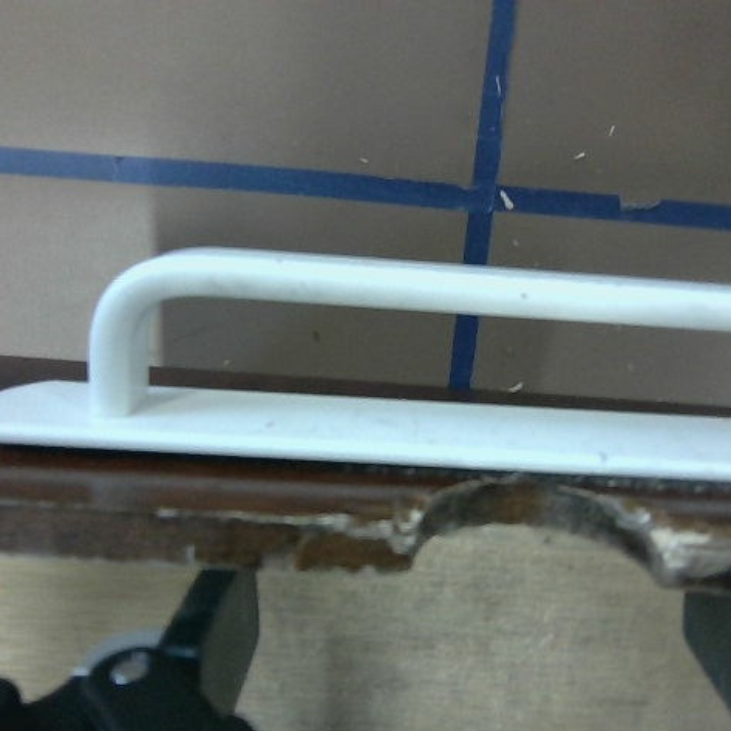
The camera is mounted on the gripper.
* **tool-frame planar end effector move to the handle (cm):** left: 4, up: 6
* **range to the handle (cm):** 11
